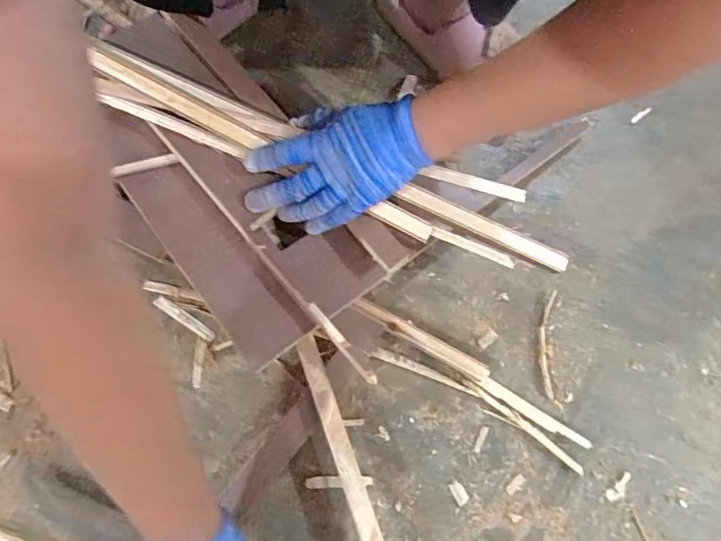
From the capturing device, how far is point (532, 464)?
478mm

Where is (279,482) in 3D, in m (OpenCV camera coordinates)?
(-0.074, 0.192, 0.449)

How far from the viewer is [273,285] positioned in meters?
0.437

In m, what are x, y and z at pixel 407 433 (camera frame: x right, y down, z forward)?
(0.045, 0.157, 0.480)

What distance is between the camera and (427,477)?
0.468 m

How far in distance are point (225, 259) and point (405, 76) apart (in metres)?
0.331

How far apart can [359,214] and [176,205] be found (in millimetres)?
172

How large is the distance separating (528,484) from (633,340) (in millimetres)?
184

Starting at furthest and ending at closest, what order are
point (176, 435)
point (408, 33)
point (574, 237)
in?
point (408, 33) → point (574, 237) → point (176, 435)

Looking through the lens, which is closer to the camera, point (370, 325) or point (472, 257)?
point (370, 325)

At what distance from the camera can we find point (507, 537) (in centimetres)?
45.6

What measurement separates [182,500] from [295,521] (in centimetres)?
15.0

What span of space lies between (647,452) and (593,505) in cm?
7.5

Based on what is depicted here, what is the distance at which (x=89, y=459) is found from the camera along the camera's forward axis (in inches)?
11.75

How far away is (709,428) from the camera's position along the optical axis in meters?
0.499

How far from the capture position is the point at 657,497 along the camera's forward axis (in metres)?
0.472

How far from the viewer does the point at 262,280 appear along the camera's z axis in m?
0.434

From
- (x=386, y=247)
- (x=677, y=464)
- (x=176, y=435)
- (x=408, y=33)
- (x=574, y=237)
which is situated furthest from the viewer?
(x=408, y=33)

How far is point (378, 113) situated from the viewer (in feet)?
1.337

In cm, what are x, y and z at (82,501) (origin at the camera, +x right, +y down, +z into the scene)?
(-25.2, 20.9, 43.9)

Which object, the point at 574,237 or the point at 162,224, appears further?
the point at 574,237

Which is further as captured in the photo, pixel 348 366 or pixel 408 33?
pixel 408 33

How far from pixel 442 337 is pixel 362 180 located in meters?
0.191
